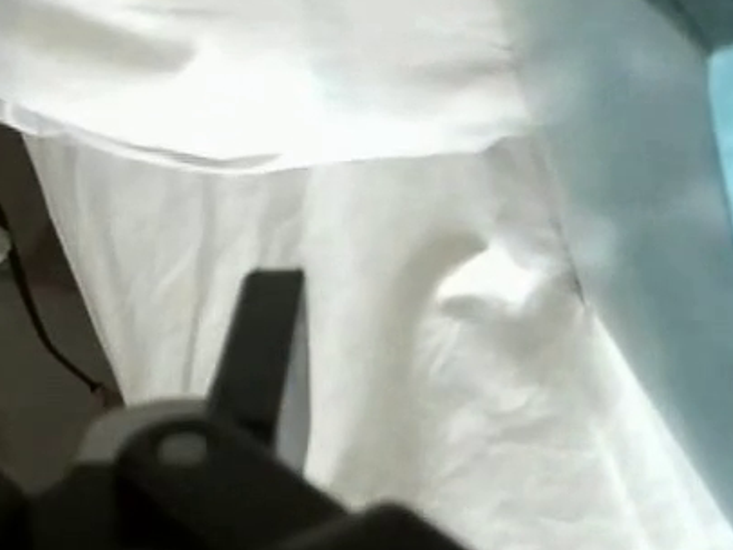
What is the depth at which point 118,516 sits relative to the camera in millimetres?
114

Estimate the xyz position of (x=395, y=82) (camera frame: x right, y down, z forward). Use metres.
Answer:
(0.006, -0.042, 0.288)

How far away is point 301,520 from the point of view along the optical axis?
0.344ft

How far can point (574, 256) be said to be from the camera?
30.1 centimetres

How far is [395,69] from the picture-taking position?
0.287 metres

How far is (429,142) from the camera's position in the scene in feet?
0.971

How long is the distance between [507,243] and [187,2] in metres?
0.094

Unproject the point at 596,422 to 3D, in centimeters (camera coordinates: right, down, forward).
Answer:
(5.4, 3.4, 31.1)

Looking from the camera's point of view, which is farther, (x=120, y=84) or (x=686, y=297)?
(x=120, y=84)

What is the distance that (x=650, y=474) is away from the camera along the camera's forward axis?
307mm

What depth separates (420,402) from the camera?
0.322 meters

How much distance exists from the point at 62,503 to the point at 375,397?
0.210 metres

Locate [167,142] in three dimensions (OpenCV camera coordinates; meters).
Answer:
(-0.046, -0.031, 0.305)

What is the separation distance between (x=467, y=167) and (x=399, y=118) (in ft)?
0.094

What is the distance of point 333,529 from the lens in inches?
3.91

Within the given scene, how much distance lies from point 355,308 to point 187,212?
0.051 m

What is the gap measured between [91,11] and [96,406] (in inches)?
27.93

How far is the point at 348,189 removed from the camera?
1.054ft

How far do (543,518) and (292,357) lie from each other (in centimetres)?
18.8
